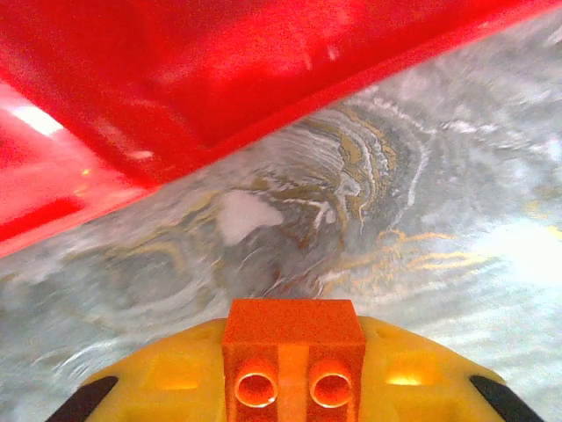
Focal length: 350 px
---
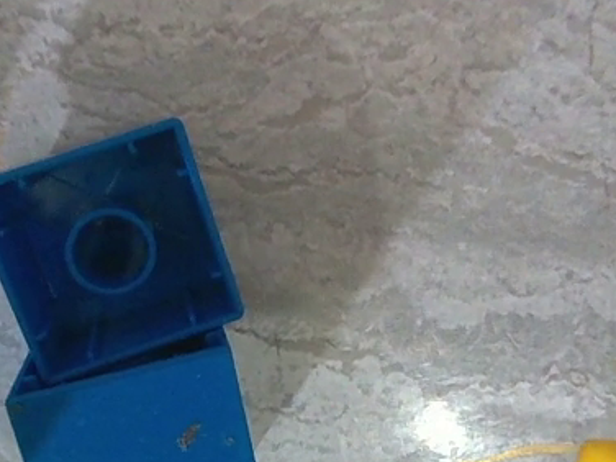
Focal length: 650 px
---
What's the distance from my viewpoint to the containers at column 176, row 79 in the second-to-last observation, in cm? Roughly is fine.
11 cm
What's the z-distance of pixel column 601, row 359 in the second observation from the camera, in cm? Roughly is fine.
14 cm
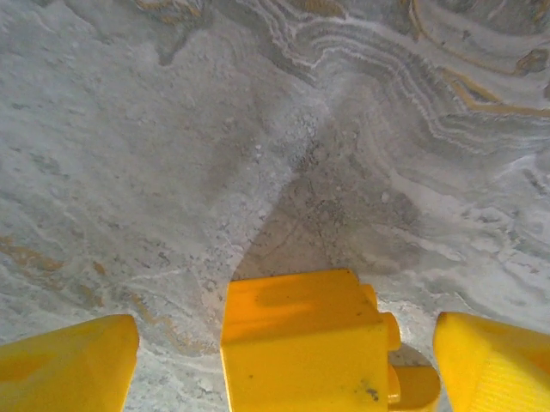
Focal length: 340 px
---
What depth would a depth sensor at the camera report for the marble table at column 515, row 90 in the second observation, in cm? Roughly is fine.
13 cm
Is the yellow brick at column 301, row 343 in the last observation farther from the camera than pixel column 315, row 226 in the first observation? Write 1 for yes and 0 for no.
0
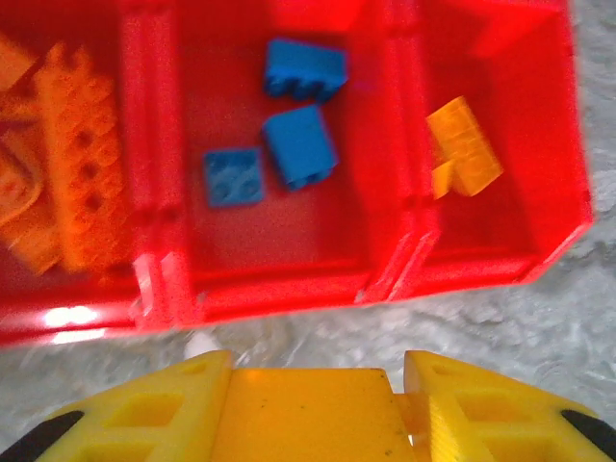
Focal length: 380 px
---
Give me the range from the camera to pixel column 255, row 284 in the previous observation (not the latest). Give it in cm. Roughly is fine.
10 cm
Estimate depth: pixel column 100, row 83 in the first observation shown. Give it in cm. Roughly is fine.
10 cm
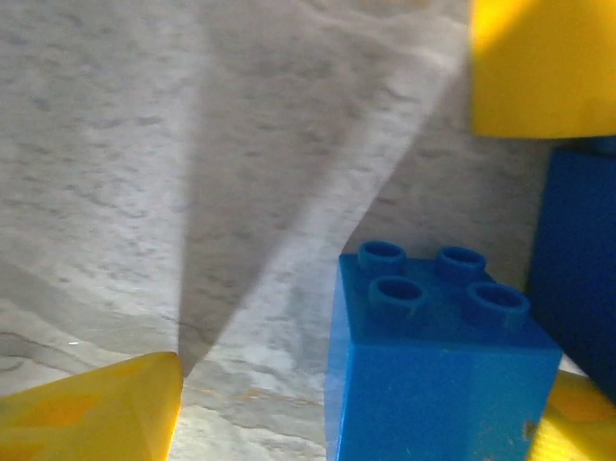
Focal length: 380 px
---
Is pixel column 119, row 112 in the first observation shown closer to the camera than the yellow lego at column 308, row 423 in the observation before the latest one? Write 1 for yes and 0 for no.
0
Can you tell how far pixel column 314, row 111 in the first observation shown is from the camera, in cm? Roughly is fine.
11 cm
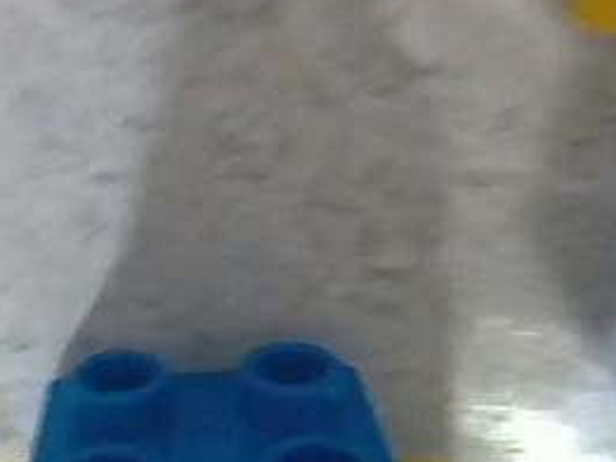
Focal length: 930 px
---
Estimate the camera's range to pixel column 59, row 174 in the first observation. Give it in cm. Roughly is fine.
11 cm
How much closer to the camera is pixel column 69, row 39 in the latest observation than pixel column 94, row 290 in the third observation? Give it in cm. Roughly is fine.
2 cm
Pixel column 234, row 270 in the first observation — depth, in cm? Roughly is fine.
12 cm
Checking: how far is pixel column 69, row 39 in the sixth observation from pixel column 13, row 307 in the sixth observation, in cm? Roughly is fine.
3 cm
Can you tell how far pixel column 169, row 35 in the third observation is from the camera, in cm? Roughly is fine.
9 cm
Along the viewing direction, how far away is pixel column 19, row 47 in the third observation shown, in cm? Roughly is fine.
8 cm
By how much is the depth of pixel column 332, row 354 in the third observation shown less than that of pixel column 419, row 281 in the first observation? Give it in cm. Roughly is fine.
5 cm
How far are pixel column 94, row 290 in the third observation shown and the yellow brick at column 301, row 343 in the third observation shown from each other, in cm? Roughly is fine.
7 cm
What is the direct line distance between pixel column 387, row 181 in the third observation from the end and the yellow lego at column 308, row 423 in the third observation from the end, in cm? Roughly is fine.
15 cm
